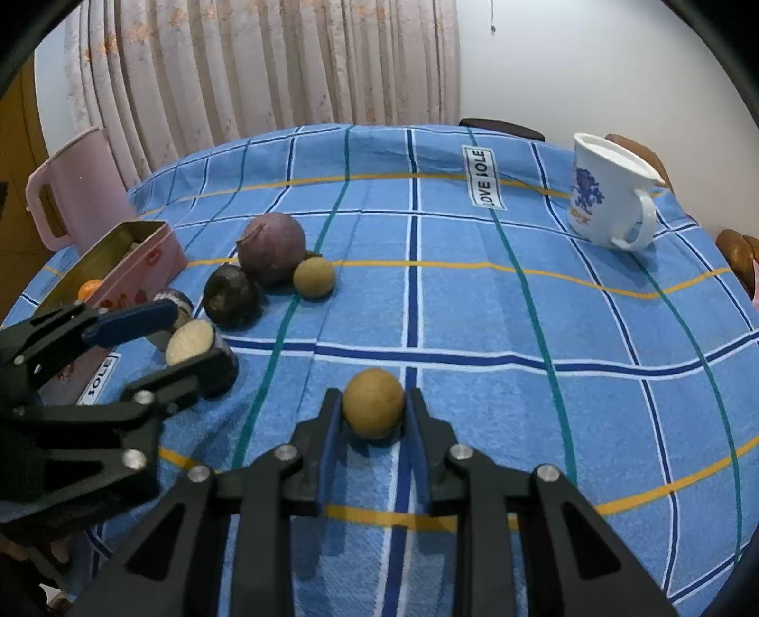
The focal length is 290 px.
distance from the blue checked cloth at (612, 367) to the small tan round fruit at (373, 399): 145 mm.
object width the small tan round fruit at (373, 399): 24 mm.
